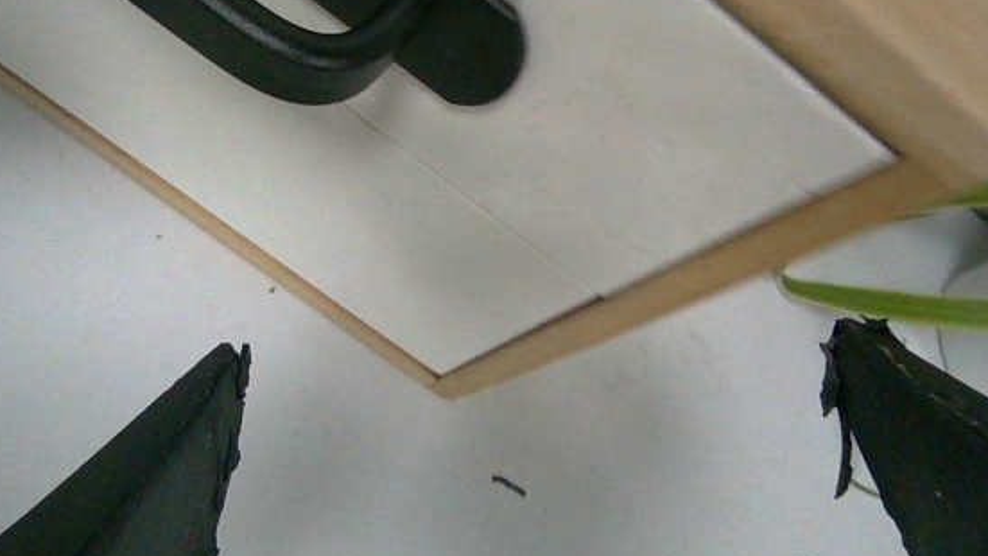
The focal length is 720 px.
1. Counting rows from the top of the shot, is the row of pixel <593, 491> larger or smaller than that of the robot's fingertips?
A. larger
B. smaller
A
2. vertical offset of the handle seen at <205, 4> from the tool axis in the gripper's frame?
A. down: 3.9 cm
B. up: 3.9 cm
B
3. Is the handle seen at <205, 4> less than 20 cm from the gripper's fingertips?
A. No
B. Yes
B
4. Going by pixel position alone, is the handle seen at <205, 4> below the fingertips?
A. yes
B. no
B
